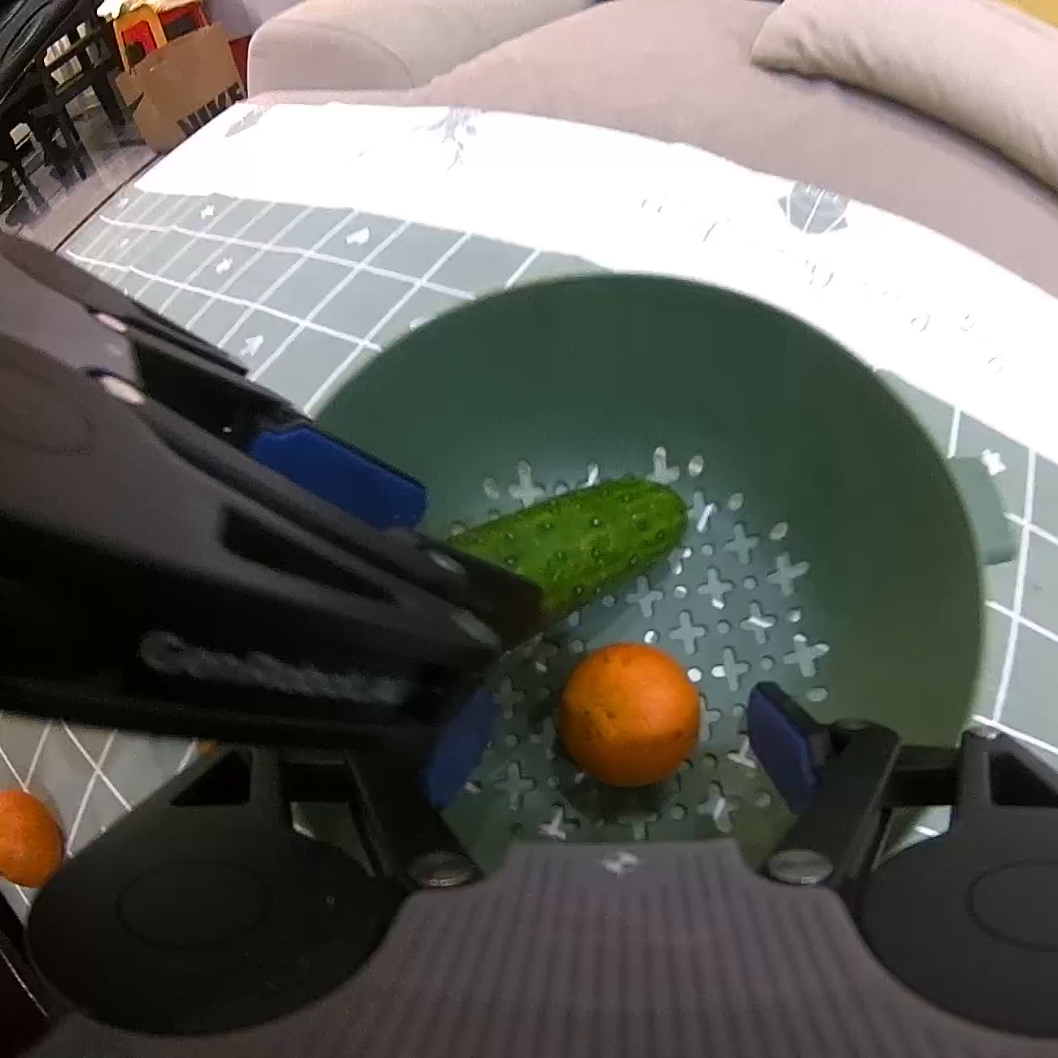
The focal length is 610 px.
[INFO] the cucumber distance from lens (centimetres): 18
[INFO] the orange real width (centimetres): 4
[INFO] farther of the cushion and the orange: cushion
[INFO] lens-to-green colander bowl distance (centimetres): 21
